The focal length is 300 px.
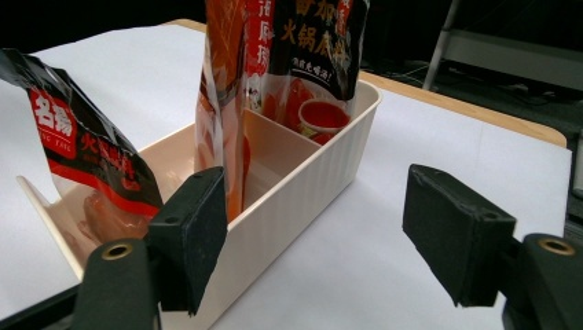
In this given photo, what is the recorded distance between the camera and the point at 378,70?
6.167 feet

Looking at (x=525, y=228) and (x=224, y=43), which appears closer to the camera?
(x=224, y=43)

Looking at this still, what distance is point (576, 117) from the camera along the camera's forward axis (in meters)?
1.567

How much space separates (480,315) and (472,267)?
0.592 ft

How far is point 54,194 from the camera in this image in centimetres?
28.0

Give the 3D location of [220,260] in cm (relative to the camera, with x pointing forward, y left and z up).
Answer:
(15.1, 3.6, -4.8)

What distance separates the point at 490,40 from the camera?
1428mm

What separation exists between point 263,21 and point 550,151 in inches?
13.67

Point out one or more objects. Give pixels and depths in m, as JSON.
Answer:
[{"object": "tall orange pouch", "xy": [224, 103], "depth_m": 0.111}, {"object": "dark-labelled pouch", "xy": [312, 62], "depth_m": 0.225}, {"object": "red-and-black packet", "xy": [83, 149], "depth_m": 0.149}]

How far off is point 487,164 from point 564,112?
1837 millimetres

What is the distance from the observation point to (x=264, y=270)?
0.713 feet

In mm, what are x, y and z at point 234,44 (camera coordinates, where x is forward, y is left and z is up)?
(111, 21, 45)

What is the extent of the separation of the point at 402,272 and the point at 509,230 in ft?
0.586

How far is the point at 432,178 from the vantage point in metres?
0.086

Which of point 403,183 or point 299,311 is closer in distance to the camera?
point 299,311

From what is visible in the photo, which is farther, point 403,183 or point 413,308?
point 403,183

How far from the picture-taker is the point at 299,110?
0.807 feet

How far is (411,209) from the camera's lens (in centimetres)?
9.4
